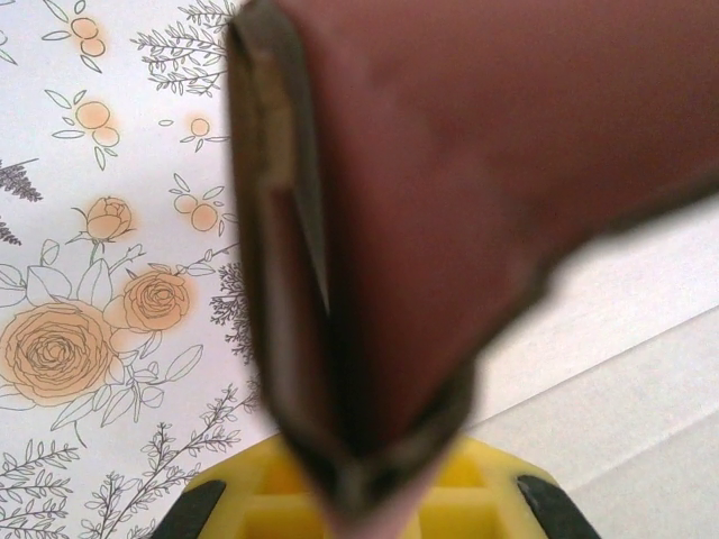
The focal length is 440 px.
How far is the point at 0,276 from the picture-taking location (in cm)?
16.9

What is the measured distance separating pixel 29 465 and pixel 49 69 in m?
0.160

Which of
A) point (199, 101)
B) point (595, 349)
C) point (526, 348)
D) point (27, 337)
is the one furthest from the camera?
point (595, 349)

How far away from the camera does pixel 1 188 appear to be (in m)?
0.170

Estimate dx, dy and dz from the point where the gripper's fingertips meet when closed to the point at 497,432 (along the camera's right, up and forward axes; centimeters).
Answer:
(8.2, -6.8, 17.9)

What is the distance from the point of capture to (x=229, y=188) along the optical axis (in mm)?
208

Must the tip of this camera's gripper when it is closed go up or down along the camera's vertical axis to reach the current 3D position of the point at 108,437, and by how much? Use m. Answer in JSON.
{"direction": "down", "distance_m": 0.036}

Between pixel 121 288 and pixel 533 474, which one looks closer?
pixel 533 474

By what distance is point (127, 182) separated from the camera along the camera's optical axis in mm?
189

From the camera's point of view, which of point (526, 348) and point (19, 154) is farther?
point (526, 348)

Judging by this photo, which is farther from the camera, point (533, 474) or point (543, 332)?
point (543, 332)

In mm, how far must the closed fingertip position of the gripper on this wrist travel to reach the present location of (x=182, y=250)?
141

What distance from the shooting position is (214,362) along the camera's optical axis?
202 mm

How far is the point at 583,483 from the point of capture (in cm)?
30.5

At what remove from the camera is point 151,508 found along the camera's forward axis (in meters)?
0.188

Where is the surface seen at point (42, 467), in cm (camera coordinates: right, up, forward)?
(-12.7, -7.8, 17.2)

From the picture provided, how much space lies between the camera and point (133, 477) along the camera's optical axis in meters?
0.185

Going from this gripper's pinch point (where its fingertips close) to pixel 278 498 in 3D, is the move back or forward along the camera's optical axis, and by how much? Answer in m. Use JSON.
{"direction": "back", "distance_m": 0.035}

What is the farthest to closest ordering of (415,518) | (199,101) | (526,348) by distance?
(526,348) > (199,101) > (415,518)

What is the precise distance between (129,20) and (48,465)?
191mm

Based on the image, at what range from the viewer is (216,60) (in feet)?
0.682

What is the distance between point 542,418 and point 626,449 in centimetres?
9.5

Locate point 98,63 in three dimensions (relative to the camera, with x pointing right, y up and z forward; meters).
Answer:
(-0.114, 0.089, 0.186)

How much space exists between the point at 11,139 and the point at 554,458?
0.346 meters

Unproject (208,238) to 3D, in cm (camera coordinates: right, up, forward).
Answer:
(-7.2, 1.5, 20.3)

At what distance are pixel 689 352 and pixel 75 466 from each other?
0.438 meters

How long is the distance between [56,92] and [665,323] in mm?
431
